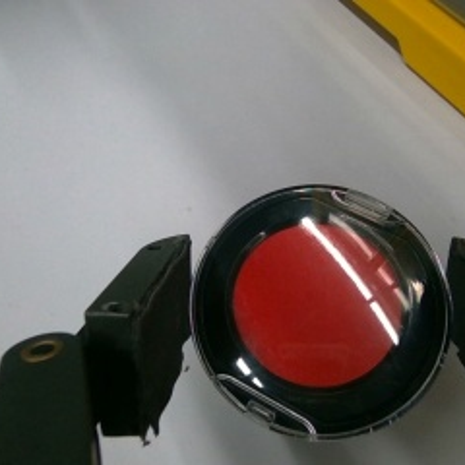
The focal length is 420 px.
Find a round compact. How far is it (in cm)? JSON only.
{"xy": [320, 301], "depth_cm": 8.3}
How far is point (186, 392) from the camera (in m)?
0.14
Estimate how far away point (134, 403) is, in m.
0.07
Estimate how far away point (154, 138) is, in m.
0.19
